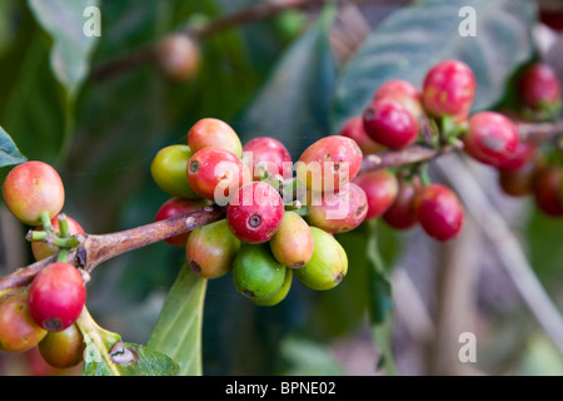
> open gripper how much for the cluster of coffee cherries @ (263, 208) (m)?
about 0.046 m
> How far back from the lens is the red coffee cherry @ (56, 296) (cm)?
about 17.7 cm
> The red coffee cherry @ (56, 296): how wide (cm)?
about 1.4 cm
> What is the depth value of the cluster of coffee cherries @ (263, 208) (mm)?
about 186 mm
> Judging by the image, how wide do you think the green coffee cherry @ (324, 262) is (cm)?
about 1.2 cm
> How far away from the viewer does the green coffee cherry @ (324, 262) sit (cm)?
about 19.7 cm
